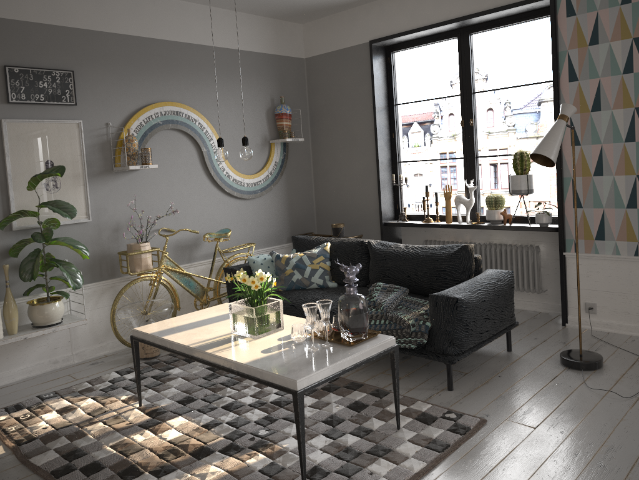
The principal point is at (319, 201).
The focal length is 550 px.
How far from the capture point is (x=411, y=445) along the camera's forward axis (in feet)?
8.88

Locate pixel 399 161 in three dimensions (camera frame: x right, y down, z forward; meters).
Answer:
(0.82, -0.42, 5.71)

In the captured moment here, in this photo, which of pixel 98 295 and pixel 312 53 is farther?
pixel 312 53

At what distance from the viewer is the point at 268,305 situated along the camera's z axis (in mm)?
3010

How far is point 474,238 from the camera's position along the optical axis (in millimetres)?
5273

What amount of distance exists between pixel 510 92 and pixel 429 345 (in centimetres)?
3583

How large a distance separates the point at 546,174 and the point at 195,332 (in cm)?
3549

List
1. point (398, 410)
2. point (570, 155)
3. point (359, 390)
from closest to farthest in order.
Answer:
point (398, 410), point (359, 390), point (570, 155)

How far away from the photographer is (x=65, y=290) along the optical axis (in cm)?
427

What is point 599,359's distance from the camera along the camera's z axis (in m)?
3.55

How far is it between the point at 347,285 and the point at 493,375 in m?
1.36

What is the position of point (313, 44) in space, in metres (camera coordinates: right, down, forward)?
(-0.07, -1.73, 6.09)

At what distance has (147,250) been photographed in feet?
14.8

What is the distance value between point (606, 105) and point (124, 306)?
3.97 m

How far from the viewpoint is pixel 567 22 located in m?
4.25

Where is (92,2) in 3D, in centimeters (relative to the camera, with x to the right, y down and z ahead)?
(-183, -161, 446)

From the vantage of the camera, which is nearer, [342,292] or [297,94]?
[342,292]

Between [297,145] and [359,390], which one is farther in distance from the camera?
[297,145]

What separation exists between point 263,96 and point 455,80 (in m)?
35.5

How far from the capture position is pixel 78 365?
14.0ft

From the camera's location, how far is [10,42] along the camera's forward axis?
4.02 meters

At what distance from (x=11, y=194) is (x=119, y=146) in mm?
910

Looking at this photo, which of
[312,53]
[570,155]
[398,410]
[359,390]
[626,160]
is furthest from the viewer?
[312,53]
